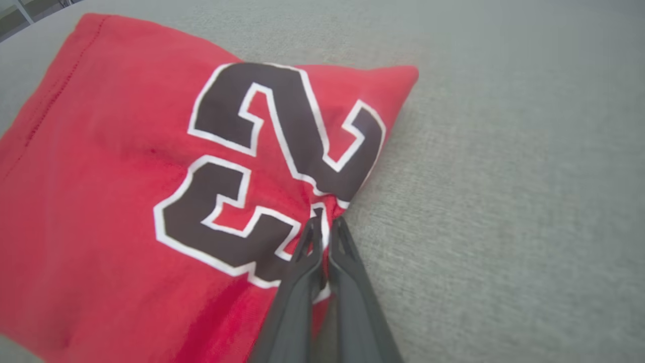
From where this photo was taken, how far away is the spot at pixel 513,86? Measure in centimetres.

13.2 cm or so.

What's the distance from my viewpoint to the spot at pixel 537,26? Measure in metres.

It's roughly 0.164 m from the lens.

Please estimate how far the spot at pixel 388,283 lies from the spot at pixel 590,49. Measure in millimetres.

About 198 mm.

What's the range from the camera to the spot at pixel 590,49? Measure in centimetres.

Looks like 14.4 cm.

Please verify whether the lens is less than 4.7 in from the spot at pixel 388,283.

Yes.

